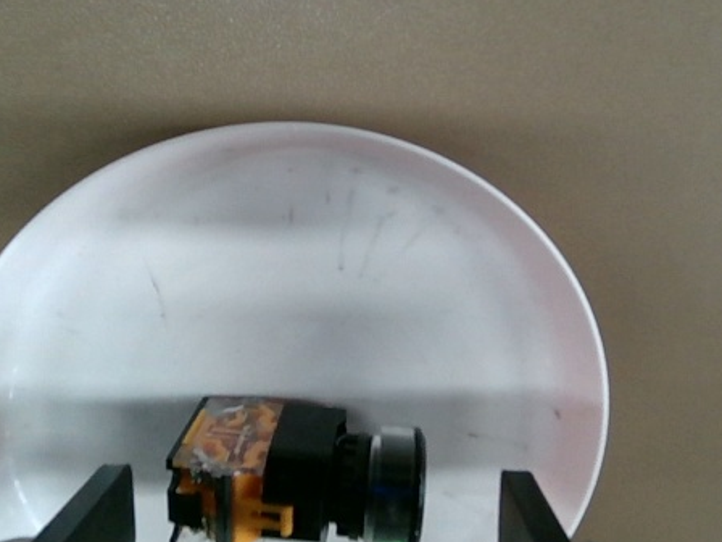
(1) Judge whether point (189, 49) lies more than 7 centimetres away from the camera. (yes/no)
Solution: Yes
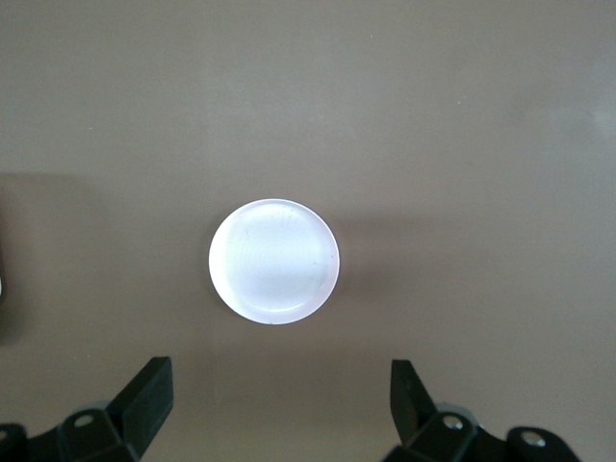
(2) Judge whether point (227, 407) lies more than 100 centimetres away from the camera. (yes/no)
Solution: No
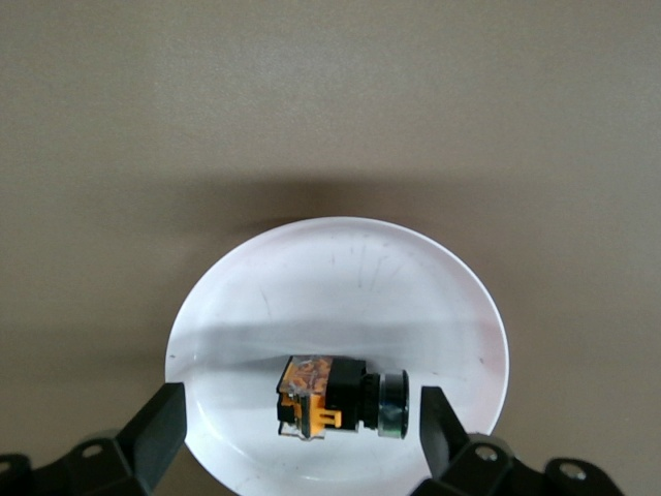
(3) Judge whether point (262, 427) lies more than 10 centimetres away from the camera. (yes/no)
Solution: Yes
